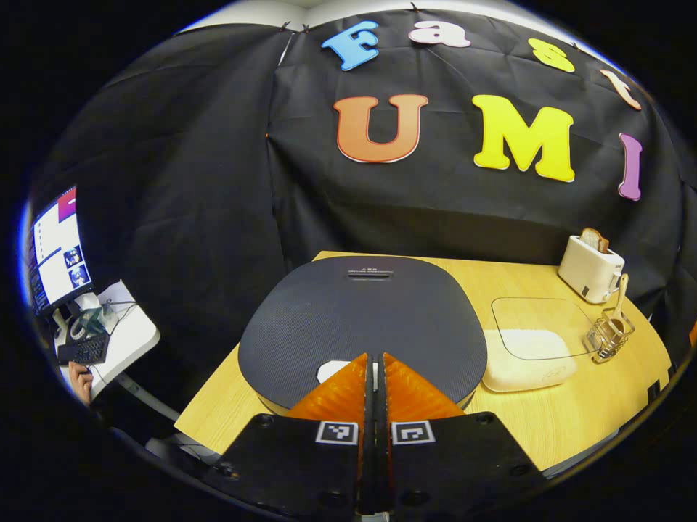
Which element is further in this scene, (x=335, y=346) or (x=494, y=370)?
(x=494, y=370)

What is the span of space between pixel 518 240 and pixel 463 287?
0.282m

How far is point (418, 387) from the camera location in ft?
0.300

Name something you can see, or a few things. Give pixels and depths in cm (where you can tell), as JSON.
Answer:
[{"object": "pale button", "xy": [331, 370]}, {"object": "rice cooker", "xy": [362, 319], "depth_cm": 17.5}, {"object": "clear rice container", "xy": [529, 344]}, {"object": "chopstick holder", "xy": [609, 337]}]

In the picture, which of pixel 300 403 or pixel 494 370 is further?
pixel 494 370

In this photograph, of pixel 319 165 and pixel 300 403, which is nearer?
pixel 300 403

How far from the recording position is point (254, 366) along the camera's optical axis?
130 millimetres

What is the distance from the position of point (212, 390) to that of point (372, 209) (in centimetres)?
65.0

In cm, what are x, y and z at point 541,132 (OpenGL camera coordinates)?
(52.0, 42.3, -36.9)

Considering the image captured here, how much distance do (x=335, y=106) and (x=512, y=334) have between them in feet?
2.765

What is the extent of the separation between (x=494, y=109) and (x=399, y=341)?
0.711 metres

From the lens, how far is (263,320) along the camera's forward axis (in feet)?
0.579

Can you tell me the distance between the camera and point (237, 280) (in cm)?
80.3

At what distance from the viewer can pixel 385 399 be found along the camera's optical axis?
84mm

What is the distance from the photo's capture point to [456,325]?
6.20 inches

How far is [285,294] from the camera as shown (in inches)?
8.37

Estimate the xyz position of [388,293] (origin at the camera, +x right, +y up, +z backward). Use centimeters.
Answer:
(3.7, -3.5, -20.7)

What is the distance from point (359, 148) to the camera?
61.4 cm
